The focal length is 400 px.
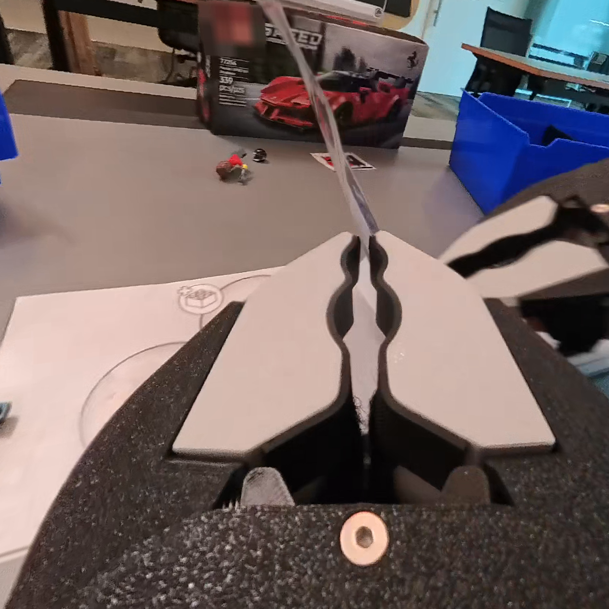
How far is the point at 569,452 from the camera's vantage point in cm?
6.0

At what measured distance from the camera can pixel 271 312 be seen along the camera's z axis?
0.313ft

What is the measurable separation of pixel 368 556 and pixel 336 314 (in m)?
0.049

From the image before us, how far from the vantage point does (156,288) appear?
0.836 ft

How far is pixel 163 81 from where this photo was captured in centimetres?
309.5

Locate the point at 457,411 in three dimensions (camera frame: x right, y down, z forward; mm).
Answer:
(27, 19, 68)

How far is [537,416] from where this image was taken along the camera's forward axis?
6.5 centimetres

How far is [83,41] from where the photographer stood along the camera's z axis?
2260 mm

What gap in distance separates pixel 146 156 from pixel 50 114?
0.430 ft

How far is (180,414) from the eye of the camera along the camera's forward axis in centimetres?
7.7

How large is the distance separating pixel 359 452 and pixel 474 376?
121mm

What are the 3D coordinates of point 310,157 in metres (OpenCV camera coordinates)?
(0.011, -0.180, 0.469)

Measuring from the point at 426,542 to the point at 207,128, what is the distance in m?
0.519

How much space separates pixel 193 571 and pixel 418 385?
43mm

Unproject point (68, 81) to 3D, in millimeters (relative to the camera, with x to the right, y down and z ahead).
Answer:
(-300, -293, 542)

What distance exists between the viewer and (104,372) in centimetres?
20.4

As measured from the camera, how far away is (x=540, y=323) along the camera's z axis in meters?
0.186

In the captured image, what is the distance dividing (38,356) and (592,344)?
0.895 feet
